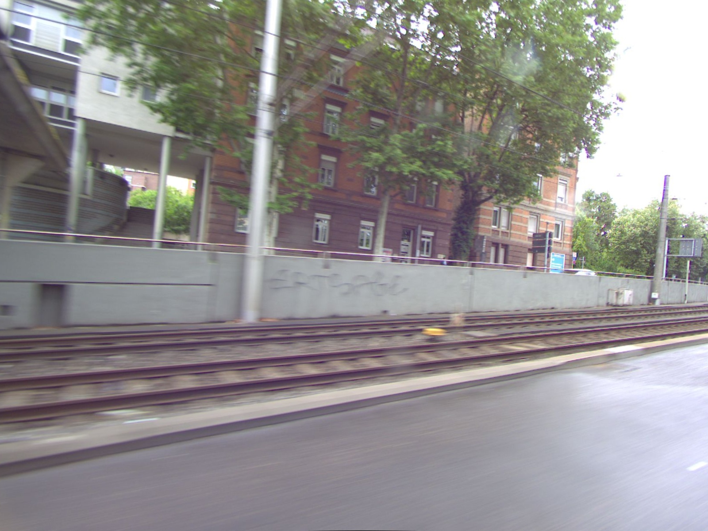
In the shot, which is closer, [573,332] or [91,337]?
[91,337]

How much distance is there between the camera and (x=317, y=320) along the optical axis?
37.9 feet

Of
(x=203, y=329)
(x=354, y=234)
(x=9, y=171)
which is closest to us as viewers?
(x=203, y=329)

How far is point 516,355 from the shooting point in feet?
27.3

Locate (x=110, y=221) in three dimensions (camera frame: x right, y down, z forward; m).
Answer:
(-15.49, -2.68, 28.16)

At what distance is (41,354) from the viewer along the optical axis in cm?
724

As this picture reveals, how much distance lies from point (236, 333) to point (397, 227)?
23471 millimetres

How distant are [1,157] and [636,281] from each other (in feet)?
108

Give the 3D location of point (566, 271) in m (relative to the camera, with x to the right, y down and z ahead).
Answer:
(10.34, 0.28, 20.96)

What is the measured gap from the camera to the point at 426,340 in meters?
9.32

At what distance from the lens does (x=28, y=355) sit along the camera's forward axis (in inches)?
282

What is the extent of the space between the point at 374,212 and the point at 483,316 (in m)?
17.8

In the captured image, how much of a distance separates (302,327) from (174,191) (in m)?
37.8

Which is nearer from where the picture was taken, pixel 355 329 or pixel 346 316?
pixel 355 329

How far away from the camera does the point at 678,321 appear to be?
15420 millimetres

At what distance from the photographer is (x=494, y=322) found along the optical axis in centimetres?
1287

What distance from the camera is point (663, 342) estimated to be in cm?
905

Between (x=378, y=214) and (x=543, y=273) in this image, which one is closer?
(x=543, y=273)

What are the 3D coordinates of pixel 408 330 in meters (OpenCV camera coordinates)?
(1.38, 1.59, 10.98)

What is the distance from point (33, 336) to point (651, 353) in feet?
39.8

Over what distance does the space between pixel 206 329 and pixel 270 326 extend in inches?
58.9

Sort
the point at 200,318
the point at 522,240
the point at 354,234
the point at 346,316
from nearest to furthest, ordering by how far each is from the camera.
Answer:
the point at 200,318
the point at 346,316
the point at 354,234
the point at 522,240

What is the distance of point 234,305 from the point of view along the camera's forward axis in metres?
12.2
